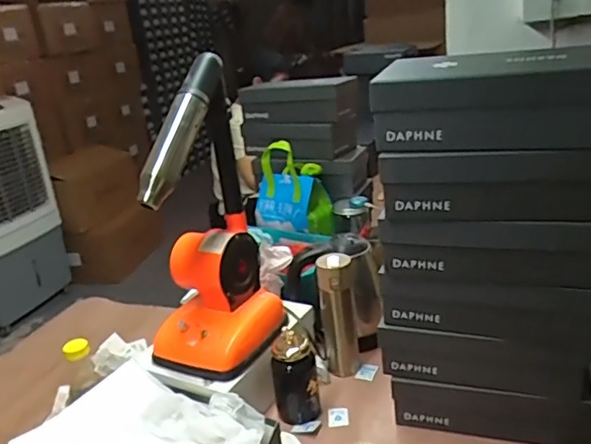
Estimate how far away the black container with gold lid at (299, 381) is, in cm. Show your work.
Endpoints: (287, 327), (298, 425)
Real size ≈ 17.1 cm
Apparent size = sqrt((298 - 287)^2 + (425 - 327)^2) = 99 px
Focal length ≈ 560 px
Depth = focal length * real size / apparent size = 560 * 17.1 / 99 = 96.7 cm
